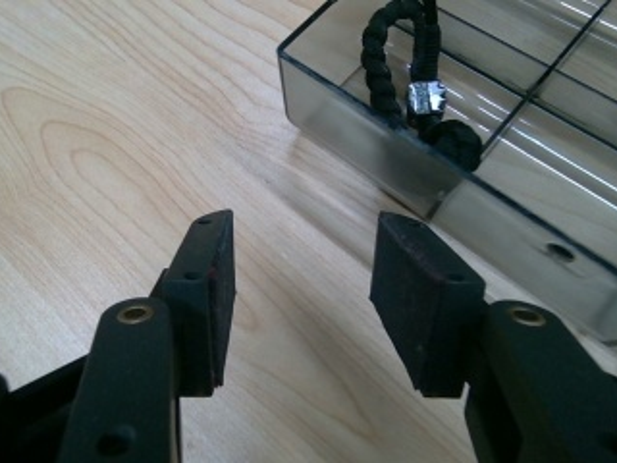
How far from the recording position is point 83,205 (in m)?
0.154

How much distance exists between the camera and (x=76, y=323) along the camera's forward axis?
13.9 cm

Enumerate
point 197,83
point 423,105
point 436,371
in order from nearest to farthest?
point 436,371, point 423,105, point 197,83

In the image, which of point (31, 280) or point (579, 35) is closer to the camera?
point (31, 280)

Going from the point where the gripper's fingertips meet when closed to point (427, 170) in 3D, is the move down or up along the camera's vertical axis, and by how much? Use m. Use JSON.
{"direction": "up", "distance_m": 0.023}

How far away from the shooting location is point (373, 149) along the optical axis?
0.421 feet

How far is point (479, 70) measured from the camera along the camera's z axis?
6.73 inches

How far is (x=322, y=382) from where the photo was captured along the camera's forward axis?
0.434 ft

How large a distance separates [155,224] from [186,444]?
0.075 meters

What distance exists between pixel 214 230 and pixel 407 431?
8.6 centimetres

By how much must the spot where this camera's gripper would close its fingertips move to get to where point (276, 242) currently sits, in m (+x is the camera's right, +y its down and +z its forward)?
(-0.010, -0.003, 0.035)

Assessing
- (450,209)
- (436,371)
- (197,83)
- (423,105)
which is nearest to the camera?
(436,371)

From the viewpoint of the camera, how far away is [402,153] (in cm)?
11.7

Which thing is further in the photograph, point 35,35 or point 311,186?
point 35,35

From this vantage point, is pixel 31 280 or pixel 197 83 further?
pixel 197 83

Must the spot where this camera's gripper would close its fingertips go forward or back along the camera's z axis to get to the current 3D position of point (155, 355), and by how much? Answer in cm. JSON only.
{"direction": "back", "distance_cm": 5.4}

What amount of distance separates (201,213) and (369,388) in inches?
3.26

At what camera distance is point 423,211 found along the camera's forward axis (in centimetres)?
14.4

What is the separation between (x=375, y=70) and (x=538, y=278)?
85 millimetres

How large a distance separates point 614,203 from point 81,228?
7.43 inches

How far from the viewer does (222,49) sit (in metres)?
0.178

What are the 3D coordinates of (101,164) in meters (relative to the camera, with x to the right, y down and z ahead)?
(-0.082, -0.027, 0.160)

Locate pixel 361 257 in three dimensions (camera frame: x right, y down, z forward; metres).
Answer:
(0.018, 0.009, 0.146)

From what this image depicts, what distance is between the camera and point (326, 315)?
139 millimetres

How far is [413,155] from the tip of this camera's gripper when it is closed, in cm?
3.9

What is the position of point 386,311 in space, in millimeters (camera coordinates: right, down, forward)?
(18, 19, 99)

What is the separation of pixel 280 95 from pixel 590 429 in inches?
5.83
